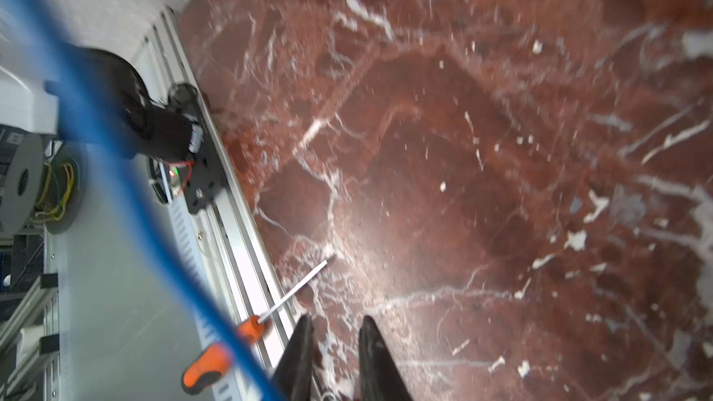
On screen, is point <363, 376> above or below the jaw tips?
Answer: Below
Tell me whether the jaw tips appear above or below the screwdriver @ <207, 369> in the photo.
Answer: Above
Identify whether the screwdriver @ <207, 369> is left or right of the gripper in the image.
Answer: Left
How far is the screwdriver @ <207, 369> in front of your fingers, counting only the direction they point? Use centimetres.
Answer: 8.8 cm
